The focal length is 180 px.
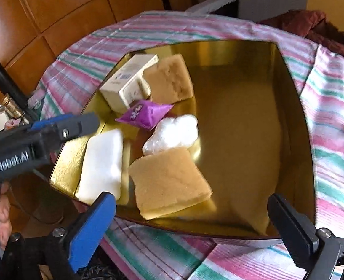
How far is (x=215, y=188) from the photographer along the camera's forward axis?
0.183 meters

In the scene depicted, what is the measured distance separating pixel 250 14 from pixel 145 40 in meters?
0.688

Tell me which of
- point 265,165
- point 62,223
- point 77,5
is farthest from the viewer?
point 62,223

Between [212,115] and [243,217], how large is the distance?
0.136 m

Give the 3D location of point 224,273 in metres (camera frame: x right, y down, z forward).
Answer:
(0.044, 0.122, 0.128)

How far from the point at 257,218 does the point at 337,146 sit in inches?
5.62

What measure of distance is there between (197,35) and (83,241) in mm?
458

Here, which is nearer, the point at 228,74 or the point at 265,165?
the point at 265,165

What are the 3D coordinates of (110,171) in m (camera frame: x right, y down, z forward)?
(-0.072, 0.036, 0.203)

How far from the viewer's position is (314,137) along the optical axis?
181mm

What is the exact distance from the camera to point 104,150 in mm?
225

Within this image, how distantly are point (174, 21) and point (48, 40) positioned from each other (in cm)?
57.9

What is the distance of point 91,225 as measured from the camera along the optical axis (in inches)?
3.16

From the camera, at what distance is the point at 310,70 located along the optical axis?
238 millimetres

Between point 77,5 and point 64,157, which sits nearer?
point 64,157

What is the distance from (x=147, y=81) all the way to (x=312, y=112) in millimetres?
239

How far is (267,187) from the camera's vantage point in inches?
6.52

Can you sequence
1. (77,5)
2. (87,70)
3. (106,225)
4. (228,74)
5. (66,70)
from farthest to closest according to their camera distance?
(77,5) → (66,70) → (87,70) → (228,74) → (106,225)

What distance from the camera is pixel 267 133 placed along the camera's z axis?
0.651ft

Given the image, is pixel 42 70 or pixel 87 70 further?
pixel 42 70

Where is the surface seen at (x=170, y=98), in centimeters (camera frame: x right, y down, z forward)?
(-0.2, -5.9, 25.6)

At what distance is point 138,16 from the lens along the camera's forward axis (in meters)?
0.650

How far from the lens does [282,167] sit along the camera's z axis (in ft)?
0.563
